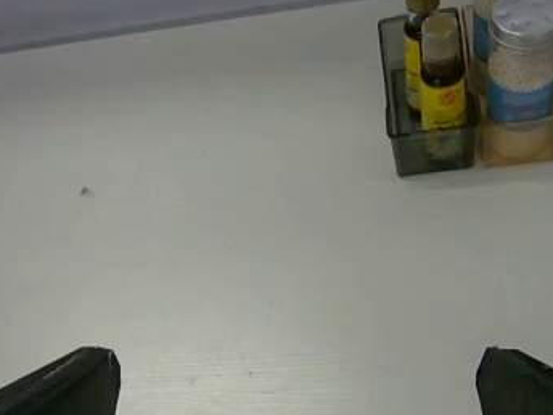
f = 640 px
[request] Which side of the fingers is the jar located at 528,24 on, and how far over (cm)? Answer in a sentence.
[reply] I need to move sideways to line up with the jar located at 528,24, and the move is 17 cm to the right.
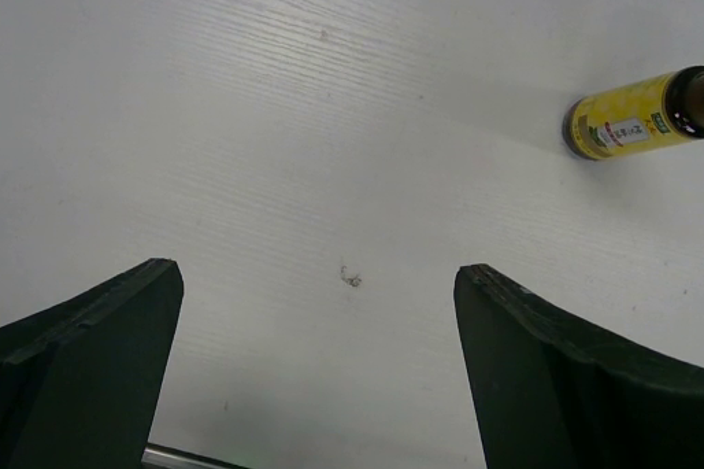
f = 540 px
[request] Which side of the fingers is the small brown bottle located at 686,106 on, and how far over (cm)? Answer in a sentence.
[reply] I need to move sideways to line up with the small brown bottle located at 686,106, and the move is 17 cm to the right.
